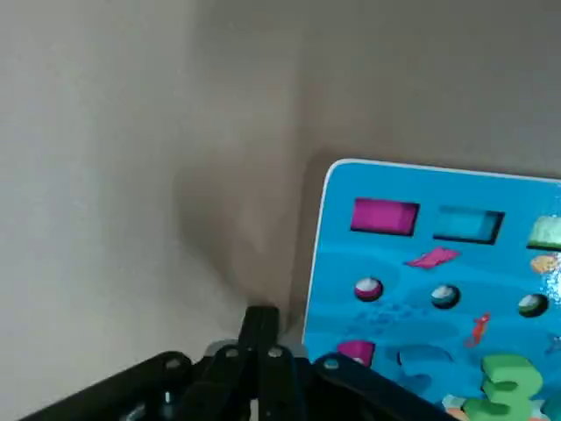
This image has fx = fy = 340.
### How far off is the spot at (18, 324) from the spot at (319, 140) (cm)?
16.7 centimeters

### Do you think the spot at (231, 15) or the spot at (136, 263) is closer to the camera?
the spot at (231, 15)

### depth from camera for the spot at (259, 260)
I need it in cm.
14.6 centimeters

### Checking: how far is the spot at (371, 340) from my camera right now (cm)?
15.4 centimeters

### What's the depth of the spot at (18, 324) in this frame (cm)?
16.3 centimeters

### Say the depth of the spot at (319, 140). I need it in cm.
12.8 centimeters

